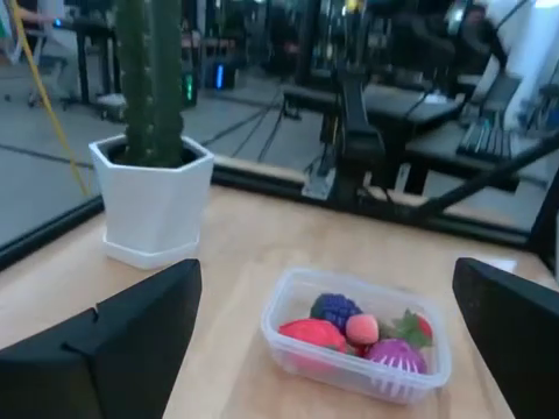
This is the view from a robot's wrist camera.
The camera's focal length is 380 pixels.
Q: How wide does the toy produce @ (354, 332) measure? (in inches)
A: Just about 1.2 in.
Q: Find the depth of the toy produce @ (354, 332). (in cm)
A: The camera is 36.2 cm from the toy produce @ (354, 332).
